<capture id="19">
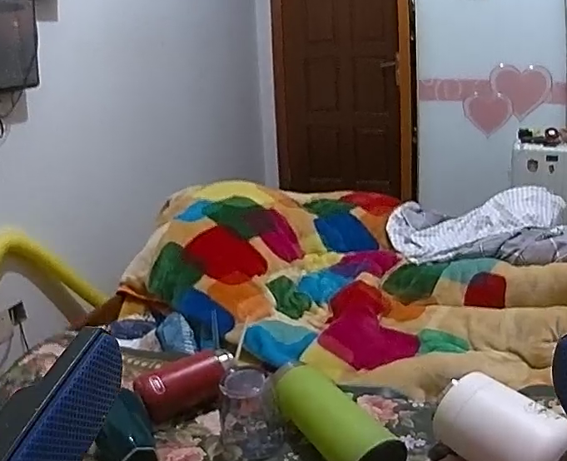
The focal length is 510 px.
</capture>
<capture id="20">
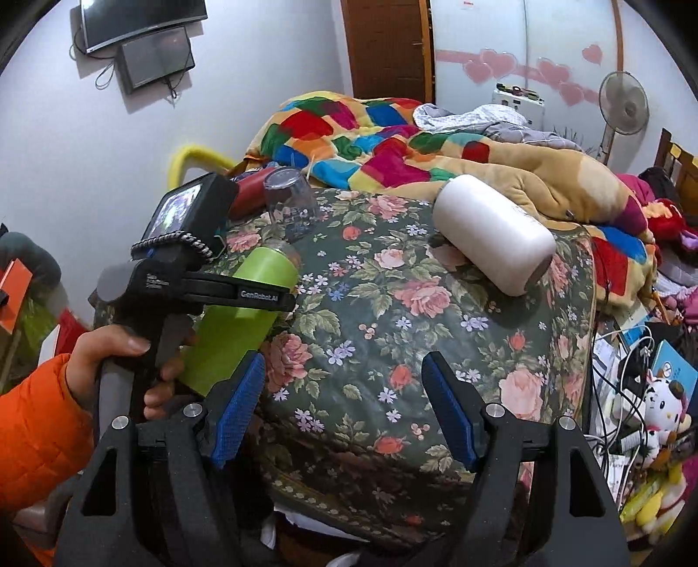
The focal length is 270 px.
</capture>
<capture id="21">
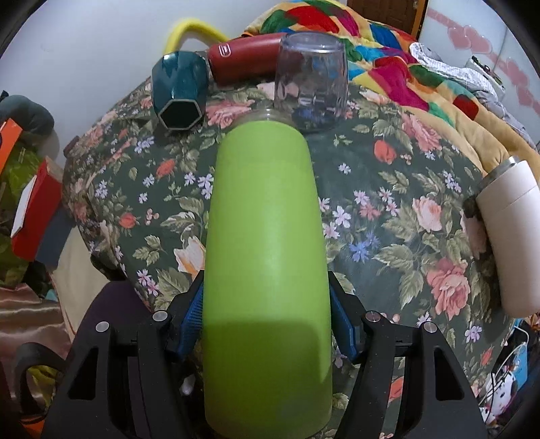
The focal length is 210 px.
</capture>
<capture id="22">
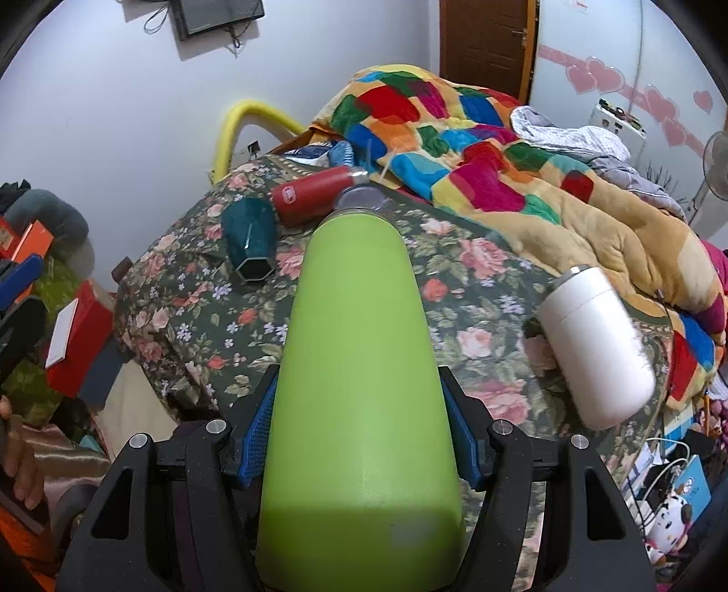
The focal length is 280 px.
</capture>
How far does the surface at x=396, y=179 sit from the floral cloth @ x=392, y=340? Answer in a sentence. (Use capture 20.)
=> I get 47 cm.
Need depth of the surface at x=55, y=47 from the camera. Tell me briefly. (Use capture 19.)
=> 159 cm, roughly.
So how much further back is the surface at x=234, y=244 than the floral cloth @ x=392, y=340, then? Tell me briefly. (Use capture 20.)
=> Around 14 cm, I think.
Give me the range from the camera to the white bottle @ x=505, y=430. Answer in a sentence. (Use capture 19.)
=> That's 41 cm.
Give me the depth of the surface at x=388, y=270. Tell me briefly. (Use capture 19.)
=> 110 cm, roughly.
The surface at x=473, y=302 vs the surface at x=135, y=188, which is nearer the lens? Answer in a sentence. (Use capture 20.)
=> The surface at x=473, y=302 is nearer.
